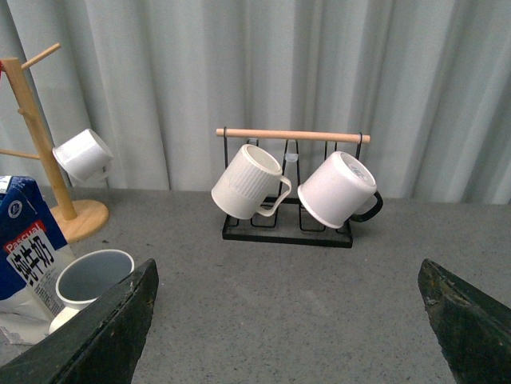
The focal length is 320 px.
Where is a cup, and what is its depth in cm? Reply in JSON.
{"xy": [252, 175], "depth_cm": 47.3}
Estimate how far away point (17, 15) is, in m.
0.520
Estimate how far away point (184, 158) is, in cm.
67.6
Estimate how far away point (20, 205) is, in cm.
31.5
